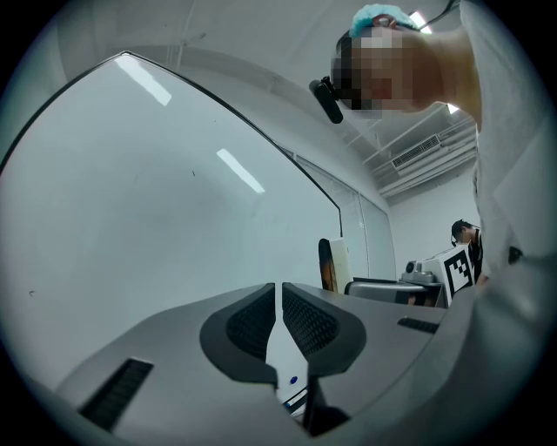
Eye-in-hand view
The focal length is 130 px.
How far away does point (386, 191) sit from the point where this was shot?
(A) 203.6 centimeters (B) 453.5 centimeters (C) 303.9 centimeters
A
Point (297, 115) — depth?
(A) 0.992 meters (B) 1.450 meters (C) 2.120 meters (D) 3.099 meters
B
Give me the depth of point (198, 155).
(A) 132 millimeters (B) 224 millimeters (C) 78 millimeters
B
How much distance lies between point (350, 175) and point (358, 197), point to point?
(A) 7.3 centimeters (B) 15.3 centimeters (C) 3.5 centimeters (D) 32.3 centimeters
D
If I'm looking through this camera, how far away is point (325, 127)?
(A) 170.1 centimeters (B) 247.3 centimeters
A
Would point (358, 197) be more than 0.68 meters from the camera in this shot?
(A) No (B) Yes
B
